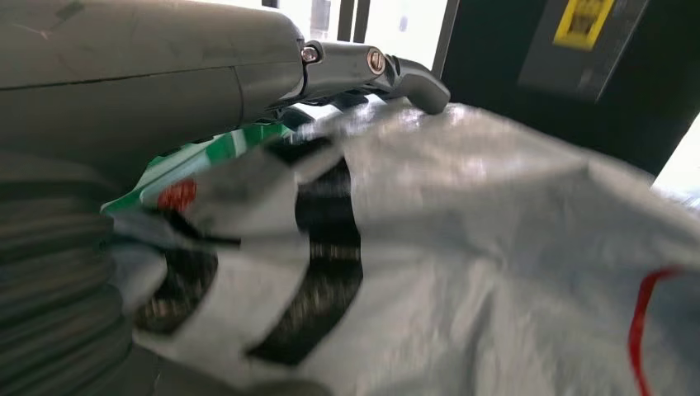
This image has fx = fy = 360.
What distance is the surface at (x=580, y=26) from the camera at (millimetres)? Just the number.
217

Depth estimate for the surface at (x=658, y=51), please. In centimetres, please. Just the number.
21.1

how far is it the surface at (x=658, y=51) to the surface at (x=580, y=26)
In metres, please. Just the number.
0.046

